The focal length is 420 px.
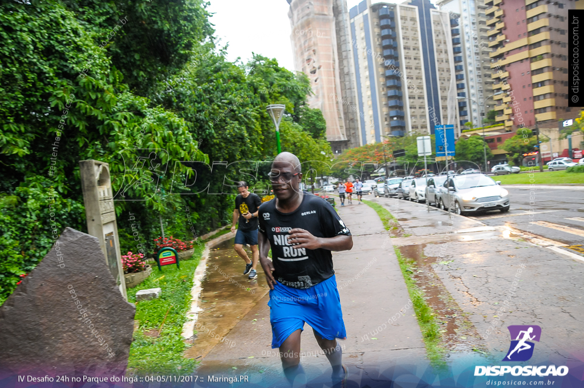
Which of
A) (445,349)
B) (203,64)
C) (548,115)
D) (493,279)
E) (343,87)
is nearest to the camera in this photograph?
(445,349)

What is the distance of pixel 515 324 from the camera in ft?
13.5

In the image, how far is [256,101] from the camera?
51.5 feet

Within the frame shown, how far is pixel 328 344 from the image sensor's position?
3023 millimetres

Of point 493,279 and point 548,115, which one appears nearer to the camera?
point 493,279

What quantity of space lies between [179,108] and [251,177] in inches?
220

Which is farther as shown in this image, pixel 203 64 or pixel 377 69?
pixel 377 69

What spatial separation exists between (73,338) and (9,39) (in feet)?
14.7

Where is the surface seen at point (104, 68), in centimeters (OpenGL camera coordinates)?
(-309, 206, -689)

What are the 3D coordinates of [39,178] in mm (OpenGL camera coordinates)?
(-3644, 226, -6023)

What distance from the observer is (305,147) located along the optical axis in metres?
22.6

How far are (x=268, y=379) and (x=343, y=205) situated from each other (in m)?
22.3

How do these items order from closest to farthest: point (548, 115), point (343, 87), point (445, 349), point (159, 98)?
1. point (445, 349)
2. point (159, 98)
3. point (548, 115)
4. point (343, 87)

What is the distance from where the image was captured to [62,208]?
5.98 meters

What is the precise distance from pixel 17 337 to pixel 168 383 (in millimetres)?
1186

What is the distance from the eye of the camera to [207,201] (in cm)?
1400

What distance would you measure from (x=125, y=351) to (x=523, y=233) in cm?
903

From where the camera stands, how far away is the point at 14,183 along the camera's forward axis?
605 cm

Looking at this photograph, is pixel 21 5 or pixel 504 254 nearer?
pixel 21 5

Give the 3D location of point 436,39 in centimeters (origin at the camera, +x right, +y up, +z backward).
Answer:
(2377, 2546, -6900)

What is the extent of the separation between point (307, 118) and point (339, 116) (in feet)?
60.9

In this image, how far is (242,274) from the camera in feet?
25.1

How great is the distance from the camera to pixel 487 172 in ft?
121
